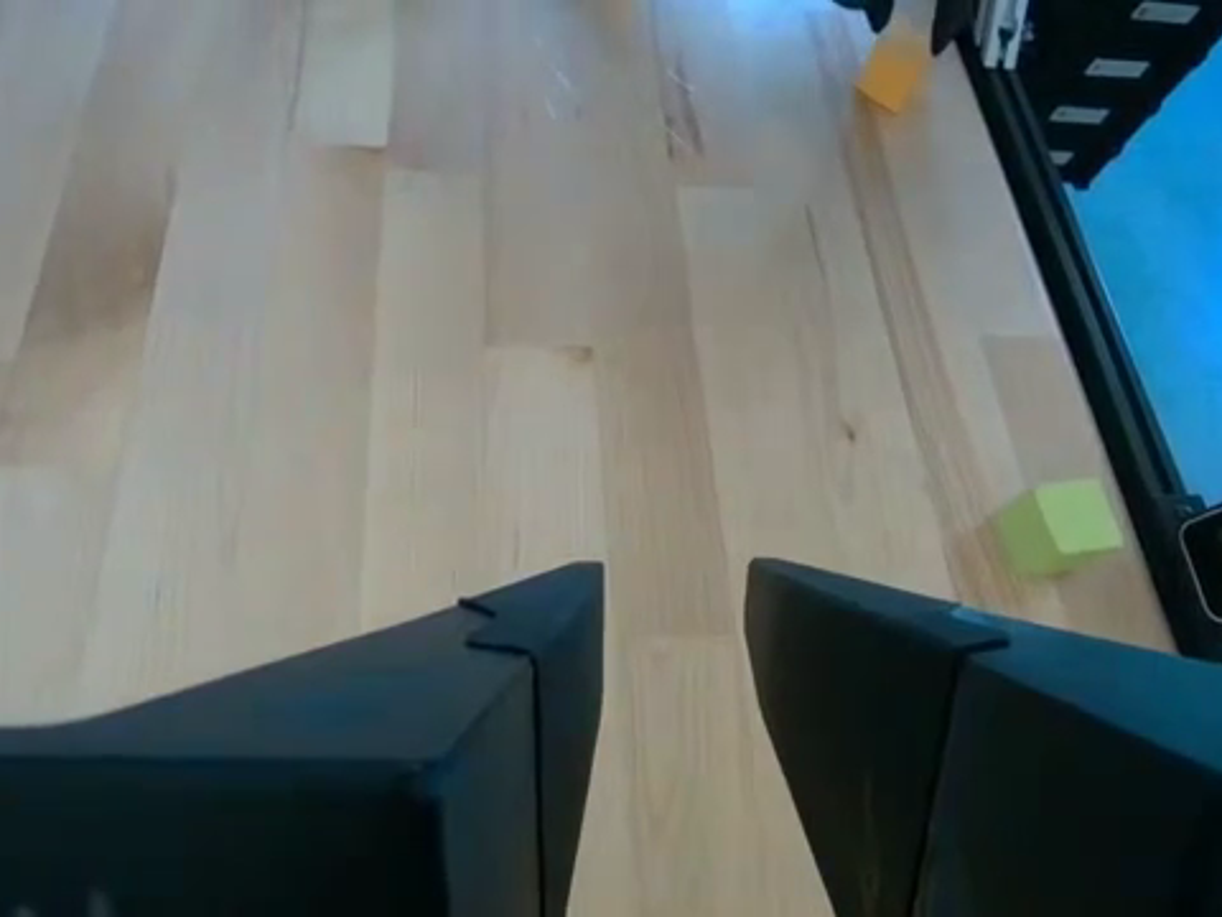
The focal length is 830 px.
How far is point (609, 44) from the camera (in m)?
0.460
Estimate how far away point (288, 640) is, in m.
0.295
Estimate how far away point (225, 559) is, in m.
0.305
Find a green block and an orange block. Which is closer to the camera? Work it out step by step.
Green block: pixel (1057, 523), depth: about 32.4 cm
Orange block: pixel (899, 62), depth: about 45.1 cm
Depths: 32.4 < 45.1
Closer: green block
